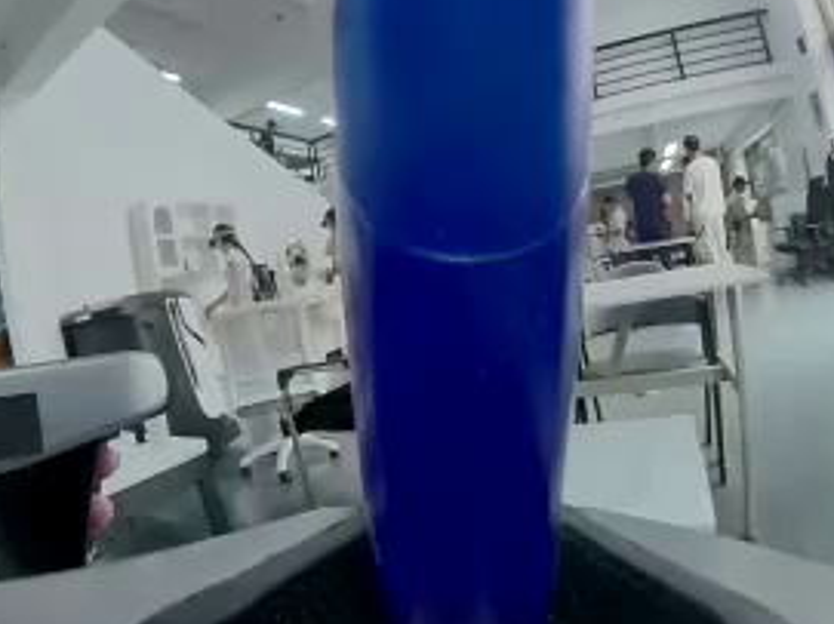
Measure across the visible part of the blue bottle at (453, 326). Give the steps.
Actual size ≈ 3.1 cm
Opposite edges: (348, 324), (576, 329)
Apparent size = √((576 − 348)² + (329 − 324)²) = 228 px
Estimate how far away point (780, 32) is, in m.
4.682
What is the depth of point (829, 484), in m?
1.280
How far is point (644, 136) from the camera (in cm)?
590.0
